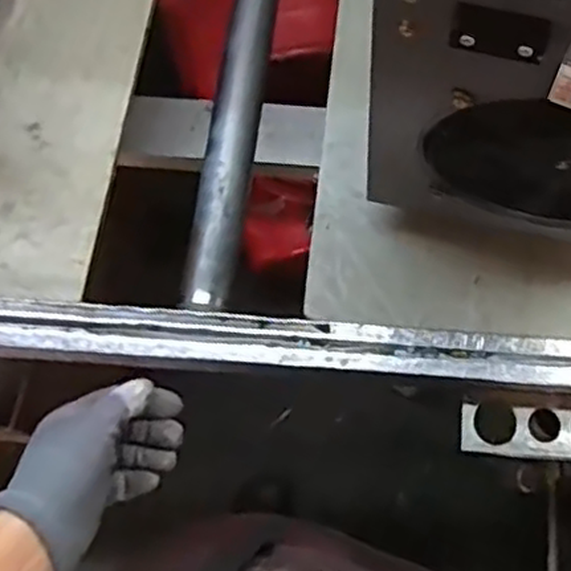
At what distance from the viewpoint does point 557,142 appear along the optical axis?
491 mm

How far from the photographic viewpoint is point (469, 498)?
1.37 meters

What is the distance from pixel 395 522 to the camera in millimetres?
1406

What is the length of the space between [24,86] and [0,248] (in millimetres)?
161

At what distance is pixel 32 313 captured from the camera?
72.4 cm

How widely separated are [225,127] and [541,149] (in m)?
0.36

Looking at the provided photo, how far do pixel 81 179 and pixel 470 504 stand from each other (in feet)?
3.08

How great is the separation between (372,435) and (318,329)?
29.60 inches

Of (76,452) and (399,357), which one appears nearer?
(76,452)

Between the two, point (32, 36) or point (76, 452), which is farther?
point (32, 36)

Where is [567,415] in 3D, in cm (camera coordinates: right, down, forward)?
(26.0, 11.7, 70.7)

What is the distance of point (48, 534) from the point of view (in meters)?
0.49

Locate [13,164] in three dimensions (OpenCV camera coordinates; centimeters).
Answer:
(-24.8, -11.8, 75.8)

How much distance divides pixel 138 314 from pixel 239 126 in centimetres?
20.4

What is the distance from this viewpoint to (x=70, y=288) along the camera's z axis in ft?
2.40

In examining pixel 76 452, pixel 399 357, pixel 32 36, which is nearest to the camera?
pixel 76 452

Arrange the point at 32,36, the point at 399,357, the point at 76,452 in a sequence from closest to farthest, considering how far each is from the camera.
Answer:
the point at 76,452, the point at 399,357, the point at 32,36

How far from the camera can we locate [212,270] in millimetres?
744

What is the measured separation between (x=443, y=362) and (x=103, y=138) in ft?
1.24

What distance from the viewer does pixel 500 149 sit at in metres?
0.51

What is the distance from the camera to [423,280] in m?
0.70

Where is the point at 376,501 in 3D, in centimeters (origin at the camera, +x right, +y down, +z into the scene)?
(16.8, 36.3, 141.5)
